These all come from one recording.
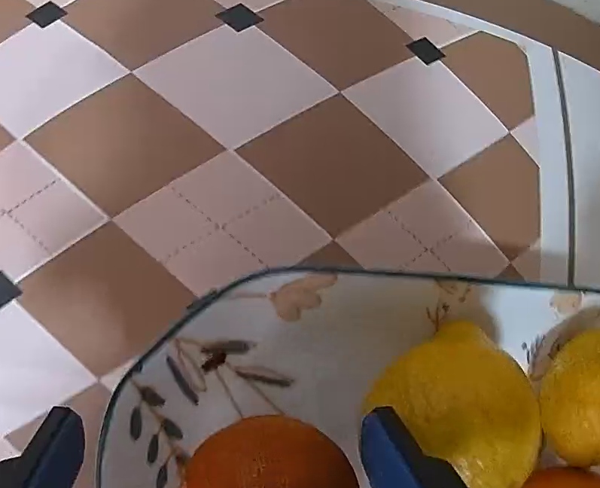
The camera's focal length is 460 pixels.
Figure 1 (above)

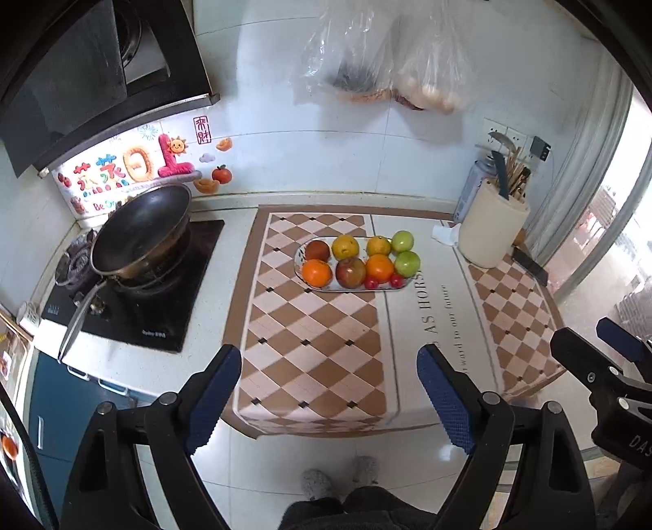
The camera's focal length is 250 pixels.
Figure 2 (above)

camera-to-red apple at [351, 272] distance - 488 millimetres
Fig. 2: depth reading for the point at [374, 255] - 529 millimetres
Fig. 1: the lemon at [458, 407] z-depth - 114 millimetres
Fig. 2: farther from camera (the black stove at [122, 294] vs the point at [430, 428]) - the point at [430, 428]
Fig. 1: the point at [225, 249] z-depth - 165 millimetres
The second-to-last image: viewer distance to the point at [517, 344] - 176 millimetres
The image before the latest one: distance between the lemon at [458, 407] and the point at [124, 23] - 182 millimetres
